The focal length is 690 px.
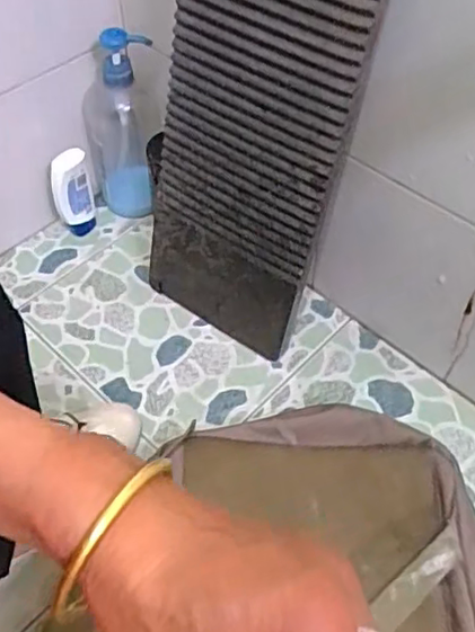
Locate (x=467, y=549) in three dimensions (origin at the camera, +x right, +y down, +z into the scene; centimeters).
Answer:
(19.5, 19.7, 60.8)

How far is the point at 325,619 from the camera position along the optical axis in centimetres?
20.7

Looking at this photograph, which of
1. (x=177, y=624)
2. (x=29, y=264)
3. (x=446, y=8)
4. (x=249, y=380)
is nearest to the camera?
(x=177, y=624)

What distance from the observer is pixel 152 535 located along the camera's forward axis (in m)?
0.21

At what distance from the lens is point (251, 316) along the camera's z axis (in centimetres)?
78.3

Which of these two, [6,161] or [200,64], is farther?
[6,161]

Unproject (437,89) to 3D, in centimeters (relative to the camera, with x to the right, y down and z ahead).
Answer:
(16.8, -19.1, 57.5)

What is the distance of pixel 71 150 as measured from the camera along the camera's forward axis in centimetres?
82.2

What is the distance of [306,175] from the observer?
0.63m

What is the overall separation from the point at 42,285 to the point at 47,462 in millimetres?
677

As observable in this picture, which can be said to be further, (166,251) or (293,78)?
(166,251)

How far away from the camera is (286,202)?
66.3 cm

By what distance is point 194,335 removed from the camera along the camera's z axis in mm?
825

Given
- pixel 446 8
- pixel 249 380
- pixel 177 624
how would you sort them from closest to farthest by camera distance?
pixel 177 624
pixel 446 8
pixel 249 380

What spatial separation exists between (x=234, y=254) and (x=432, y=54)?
0.29 meters

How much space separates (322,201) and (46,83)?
1.218 feet

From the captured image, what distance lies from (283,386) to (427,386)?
162 millimetres

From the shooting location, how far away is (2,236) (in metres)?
0.93

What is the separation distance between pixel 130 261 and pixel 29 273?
0.13 metres

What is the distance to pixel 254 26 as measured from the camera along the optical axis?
0.58 metres

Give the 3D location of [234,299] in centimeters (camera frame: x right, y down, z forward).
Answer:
(-0.4, -2.0, 78.2)

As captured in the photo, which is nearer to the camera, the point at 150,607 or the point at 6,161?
the point at 150,607

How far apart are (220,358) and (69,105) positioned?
349mm
